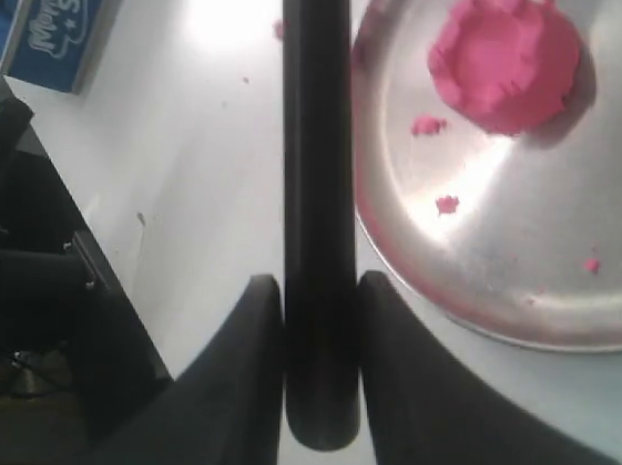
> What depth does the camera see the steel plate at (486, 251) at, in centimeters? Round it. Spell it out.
Twenty-nine centimetres.
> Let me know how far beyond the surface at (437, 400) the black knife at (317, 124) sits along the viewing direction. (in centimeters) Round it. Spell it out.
Four centimetres.
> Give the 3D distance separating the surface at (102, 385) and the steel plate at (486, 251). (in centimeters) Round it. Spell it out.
Forty-three centimetres.
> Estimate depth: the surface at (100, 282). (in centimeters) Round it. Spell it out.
Fifty-nine centimetres.
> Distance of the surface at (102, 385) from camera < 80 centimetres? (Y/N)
Y.
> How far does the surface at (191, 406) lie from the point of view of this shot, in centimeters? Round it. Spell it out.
Seven centimetres.
